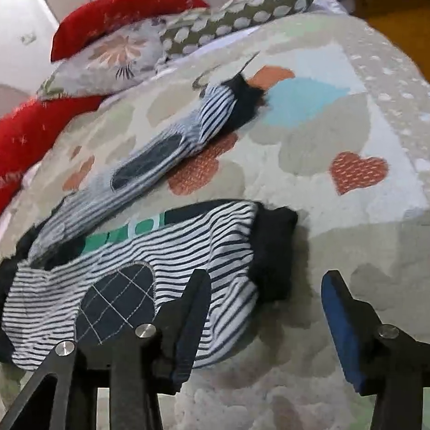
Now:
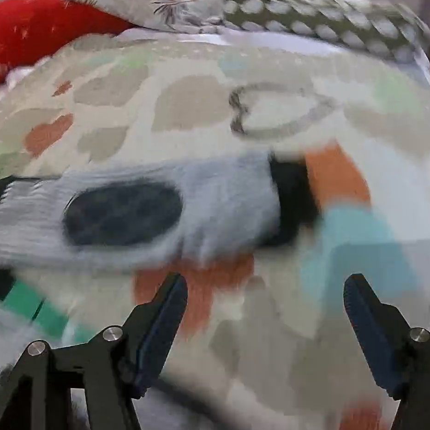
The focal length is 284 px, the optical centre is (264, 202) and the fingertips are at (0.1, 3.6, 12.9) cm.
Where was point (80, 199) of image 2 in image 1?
[119, 171]
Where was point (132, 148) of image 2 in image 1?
[143, 139]
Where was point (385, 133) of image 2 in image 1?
[297, 46]
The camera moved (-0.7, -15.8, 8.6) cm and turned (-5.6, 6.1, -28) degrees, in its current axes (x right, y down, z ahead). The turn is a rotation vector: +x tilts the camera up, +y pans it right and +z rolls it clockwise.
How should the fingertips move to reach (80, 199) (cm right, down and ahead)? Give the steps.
In image 1: (119, 171)
Lens distortion: too large to triangulate
Estimated depth ≈ 21.5 cm
Right of the camera ≈ -16.4 cm
Down from the camera ≈ -0.3 cm
Offset = (right, down, depth) - fingertips = (-16.4, -0.3, 21.5) - (0.1, 3.6, 12.9) = (-16.5, -3.9, 8.6) cm
If I closed now, would that point be between the fingertips? no
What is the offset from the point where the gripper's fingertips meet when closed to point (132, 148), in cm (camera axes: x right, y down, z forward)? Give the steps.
In image 1: (143, 139)
Lens distortion: too large to triangulate
Estimated depth ≈ 27.6 cm
Right of the camera ≈ -14.1 cm
Down from the camera ≈ -5.7 cm
Offset = (right, down, depth) - fingertips = (-14.1, -5.7, 27.6) - (0.1, 3.6, 12.9) = (-14.2, -9.3, 14.7) cm
If I closed now, would that point be between the fingertips? no
